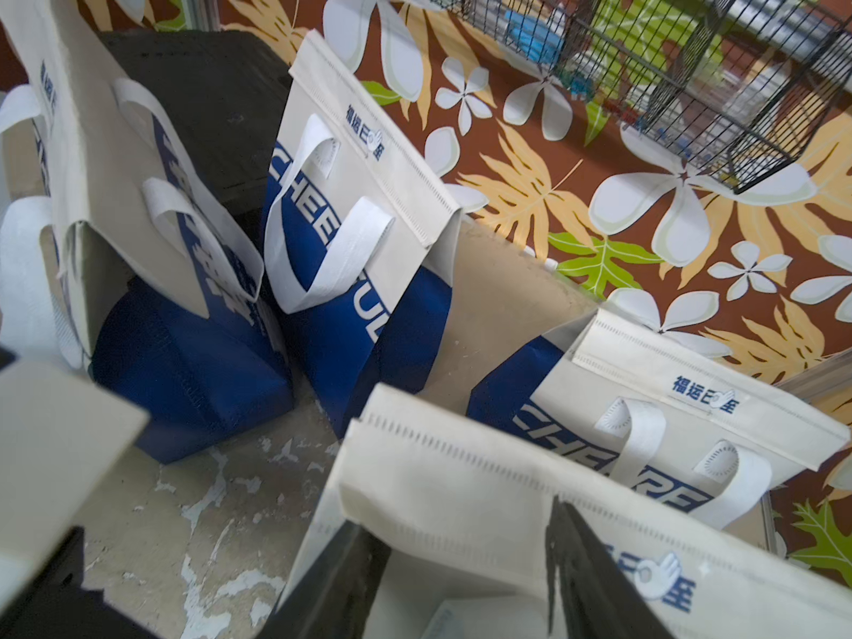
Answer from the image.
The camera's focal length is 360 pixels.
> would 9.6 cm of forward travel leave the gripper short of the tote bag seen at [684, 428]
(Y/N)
Y
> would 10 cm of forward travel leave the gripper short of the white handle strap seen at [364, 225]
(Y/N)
Y
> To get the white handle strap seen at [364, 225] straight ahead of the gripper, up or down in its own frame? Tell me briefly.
Move the gripper up.
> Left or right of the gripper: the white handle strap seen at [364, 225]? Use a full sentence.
The white handle strap seen at [364, 225] is positioned to the gripper's left.
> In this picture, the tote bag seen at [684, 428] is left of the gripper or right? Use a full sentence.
In the photo, the tote bag seen at [684, 428] is found to the right of the gripper.
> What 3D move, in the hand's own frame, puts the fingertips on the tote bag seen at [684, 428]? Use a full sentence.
It's 14.9 cm to the right, 8.2 cm down and 12.8 cm forward.
